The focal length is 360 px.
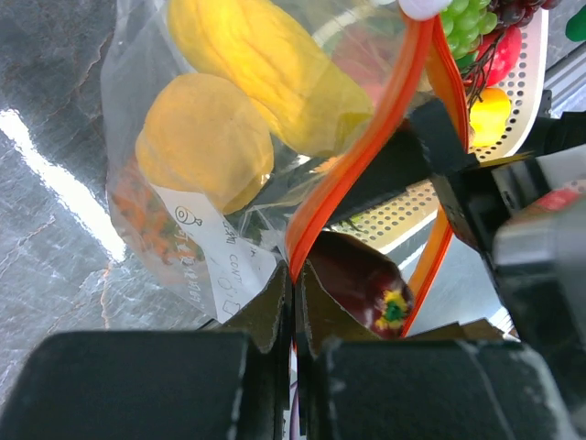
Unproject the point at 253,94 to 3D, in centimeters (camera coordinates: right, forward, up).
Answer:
(-1.9, 15.3, 5.4)

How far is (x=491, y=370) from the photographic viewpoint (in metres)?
0.032

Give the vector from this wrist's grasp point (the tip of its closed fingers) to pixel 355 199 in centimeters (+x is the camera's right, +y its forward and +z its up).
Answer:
(2.7, 0.8, 2.8)

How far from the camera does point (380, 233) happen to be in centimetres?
41.1

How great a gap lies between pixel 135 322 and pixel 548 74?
0.736 metres

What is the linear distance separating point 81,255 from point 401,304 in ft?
0.923

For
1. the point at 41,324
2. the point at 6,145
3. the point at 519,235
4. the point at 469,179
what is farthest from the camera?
the point at 41,324

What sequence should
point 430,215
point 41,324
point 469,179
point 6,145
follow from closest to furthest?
point 469,179 → point 6,145 → point 41,324 → point 430,215

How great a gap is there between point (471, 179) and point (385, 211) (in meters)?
0.295

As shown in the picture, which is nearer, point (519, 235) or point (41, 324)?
point (519, 235)

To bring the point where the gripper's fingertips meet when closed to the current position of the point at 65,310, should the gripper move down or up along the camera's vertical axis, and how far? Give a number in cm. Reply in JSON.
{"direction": "down", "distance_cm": 6.2}

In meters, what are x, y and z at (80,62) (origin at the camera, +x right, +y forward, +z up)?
(-0.165, 0.269, 0.120)

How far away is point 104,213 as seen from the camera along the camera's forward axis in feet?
1.032

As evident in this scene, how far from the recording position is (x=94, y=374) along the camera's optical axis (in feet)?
0.103

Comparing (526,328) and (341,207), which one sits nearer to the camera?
(526,328)

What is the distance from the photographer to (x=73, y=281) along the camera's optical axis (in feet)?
1.050

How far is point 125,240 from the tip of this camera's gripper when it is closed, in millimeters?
239

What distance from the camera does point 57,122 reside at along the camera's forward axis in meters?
0.274

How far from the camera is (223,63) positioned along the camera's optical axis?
0.150m

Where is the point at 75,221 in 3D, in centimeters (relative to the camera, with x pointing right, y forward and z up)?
(-19.1, 30.4, 0.0)

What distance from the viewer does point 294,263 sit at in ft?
0.405

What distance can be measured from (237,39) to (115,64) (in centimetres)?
18.2

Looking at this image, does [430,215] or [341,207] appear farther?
[430,215]

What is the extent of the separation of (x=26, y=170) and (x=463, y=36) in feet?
1.251

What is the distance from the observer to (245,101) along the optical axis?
0.503 feet

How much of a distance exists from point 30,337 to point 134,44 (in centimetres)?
26.9

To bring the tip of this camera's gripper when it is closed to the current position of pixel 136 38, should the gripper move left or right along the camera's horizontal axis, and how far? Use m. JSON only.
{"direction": "left", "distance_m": 0.122}
